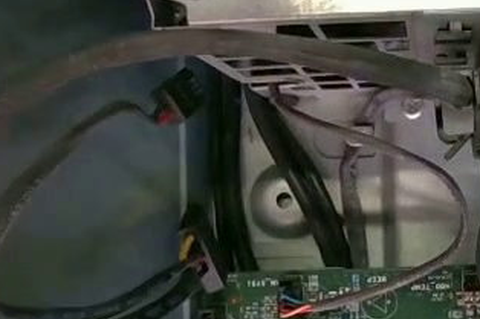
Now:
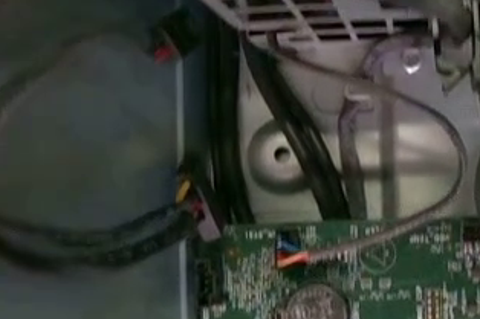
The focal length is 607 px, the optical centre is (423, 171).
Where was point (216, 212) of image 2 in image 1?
[218, 262]
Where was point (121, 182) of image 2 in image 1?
[126, 243]
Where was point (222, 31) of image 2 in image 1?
[224, 81]
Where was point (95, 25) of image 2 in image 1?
[100, 93]
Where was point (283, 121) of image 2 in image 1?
[285, 168]
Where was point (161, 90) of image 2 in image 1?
[164, 144]
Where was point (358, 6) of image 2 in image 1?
hidden
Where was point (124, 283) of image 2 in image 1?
out of view
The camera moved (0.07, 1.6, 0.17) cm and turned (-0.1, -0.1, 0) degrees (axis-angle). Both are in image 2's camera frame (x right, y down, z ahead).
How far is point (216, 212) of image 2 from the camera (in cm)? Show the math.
In image 1: (218, 262)
Lens distortion: small
Corrected for the turn = (218, 262) rotated by (0.1, 0.1, 0) degrees = (219, 261)
Disparity in y = 261 - 212 = 49 px
Pixels from centre = 261 - 171 = 90 px
Depth = (focal length * move down - pixels from centre * move ahead) / disparity = (607 * 1.6 - 90 * 0.17) / 49 = (971.2 - 15.3) / 49 = 955.9 / 49 = 19.5 cm
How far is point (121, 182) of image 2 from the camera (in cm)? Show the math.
In image 1: (126, 243)
Lens distortion: small
Corrected for the turn = (126, 243) rotated by (0.1, 0.1, 0) degrees = (127, 242)
Disparity in y = 242 - 182 = 60 px
Pixels from centre = 242 - 171 = 71 px
Depth = (focal length * move down - pixels from centre * move ahead) / disparity = (607 * 1.6 - 71 * 0.17) / 60 = (971.2 - 12.07) / 60 = 959.13 / 60 = 16.0 cm
